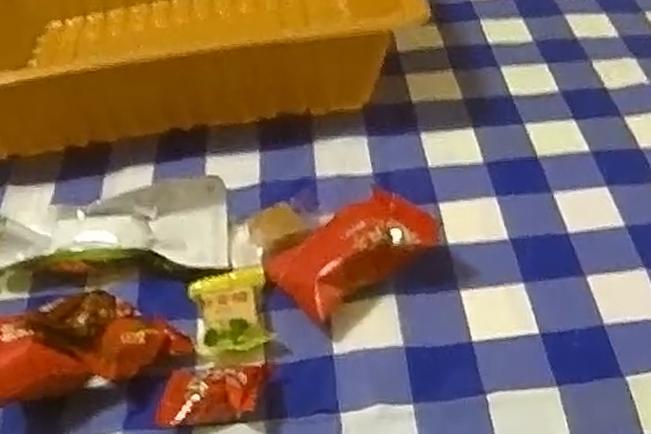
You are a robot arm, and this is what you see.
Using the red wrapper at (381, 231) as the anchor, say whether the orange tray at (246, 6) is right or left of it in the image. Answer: Left.
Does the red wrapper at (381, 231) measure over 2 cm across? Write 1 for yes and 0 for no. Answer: 1
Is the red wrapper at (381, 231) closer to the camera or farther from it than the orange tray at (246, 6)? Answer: Closer.
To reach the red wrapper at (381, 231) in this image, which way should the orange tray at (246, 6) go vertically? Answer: Down.
